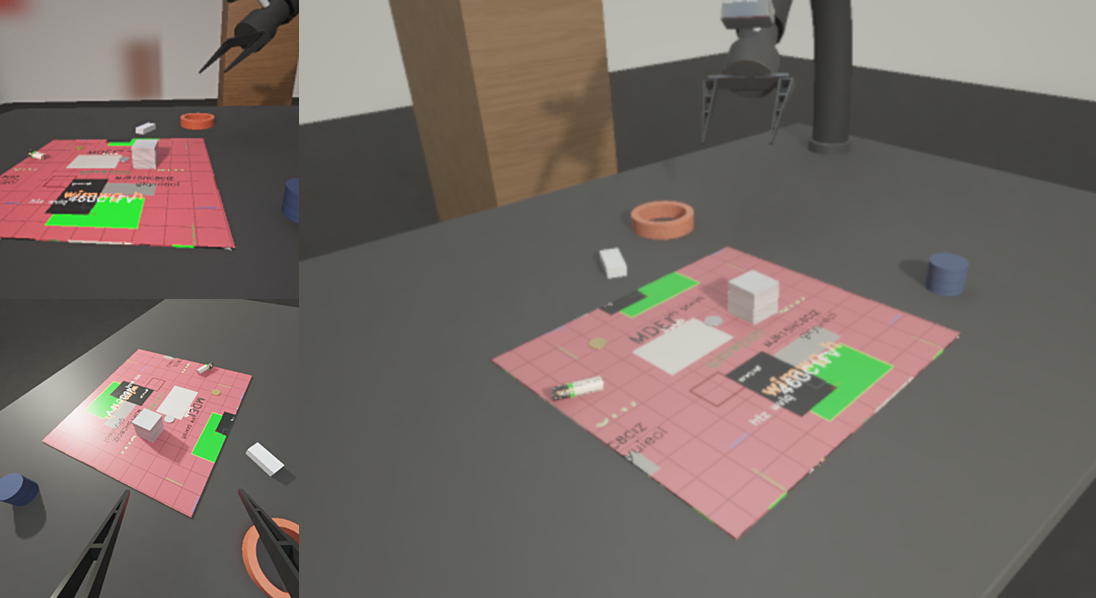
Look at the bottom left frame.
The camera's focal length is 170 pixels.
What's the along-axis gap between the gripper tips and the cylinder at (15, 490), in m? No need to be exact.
0.12 m
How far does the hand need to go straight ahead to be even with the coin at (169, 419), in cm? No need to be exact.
26 cm
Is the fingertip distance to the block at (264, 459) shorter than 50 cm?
yes
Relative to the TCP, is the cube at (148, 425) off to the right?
no
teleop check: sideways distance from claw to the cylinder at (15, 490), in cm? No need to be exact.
left by 27 cm
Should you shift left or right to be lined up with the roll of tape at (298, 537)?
right
